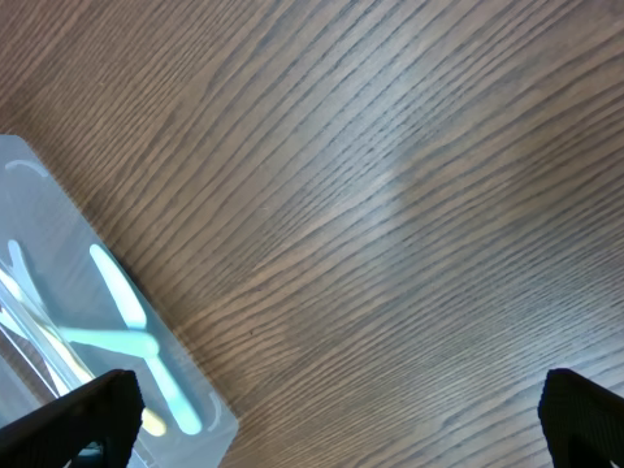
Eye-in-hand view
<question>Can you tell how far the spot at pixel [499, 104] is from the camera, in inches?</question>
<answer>9.0 inches</answer>
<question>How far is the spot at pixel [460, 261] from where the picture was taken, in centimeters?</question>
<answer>25.9 centimeters</answer>
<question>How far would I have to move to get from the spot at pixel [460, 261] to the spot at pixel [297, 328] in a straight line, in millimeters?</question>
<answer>126 millimeters</answer>
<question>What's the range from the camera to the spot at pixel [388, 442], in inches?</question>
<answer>12.3 inches</answer>
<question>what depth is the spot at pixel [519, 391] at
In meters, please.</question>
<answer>0.270 meters</answer>
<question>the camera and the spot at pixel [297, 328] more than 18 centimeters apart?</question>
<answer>yes</answer>
